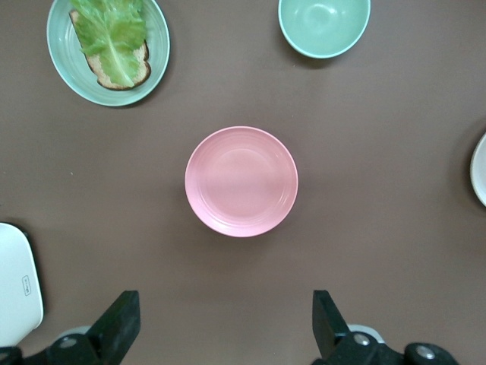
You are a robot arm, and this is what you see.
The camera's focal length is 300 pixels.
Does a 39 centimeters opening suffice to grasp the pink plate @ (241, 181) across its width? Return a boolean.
true

